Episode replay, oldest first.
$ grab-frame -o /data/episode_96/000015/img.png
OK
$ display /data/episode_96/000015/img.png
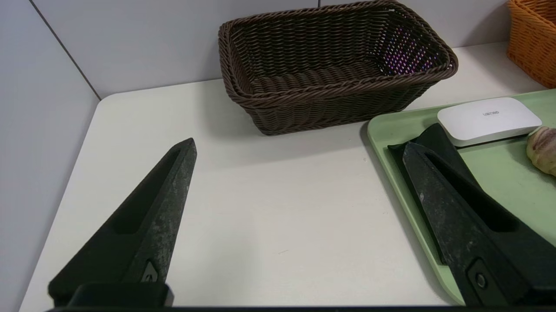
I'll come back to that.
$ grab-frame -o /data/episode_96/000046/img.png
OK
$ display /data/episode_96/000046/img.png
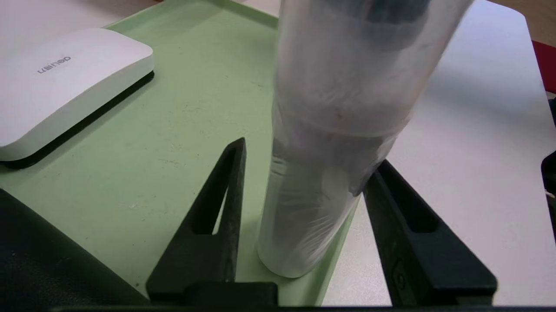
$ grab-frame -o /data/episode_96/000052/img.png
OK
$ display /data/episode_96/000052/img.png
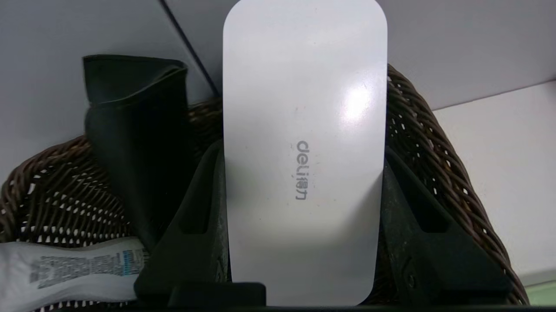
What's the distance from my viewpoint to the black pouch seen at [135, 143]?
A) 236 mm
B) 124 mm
B) 124 mm
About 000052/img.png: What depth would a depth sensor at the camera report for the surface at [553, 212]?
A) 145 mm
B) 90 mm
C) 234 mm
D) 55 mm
C) 234 mm
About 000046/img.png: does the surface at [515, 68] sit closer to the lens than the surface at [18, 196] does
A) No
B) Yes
A) No
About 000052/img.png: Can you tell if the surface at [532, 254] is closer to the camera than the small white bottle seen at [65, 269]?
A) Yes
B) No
B) No
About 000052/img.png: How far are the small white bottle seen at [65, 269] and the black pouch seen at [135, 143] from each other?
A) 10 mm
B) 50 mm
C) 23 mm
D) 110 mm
D) 110 mm
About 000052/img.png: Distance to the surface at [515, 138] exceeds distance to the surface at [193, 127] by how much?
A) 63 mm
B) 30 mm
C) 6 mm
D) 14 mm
A) 63 mm
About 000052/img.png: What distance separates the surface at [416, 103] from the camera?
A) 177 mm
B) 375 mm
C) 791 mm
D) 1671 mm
A) 177 mm
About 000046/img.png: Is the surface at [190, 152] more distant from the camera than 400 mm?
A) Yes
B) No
B) No
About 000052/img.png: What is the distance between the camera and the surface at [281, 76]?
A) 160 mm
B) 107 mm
B) 107 mm
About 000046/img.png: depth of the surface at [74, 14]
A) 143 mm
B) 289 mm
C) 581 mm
B) 289 mm
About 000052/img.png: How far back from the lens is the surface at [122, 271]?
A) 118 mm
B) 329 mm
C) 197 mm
C) 197 mm
